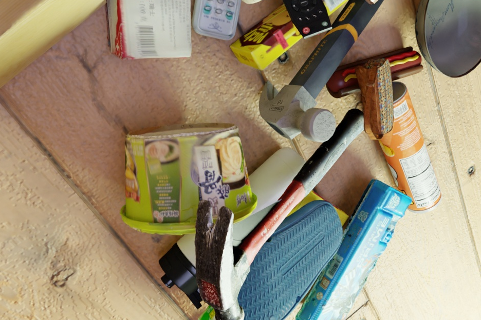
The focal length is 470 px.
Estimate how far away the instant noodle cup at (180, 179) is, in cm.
50.9
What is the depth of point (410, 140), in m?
0.681
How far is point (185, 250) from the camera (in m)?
0.581
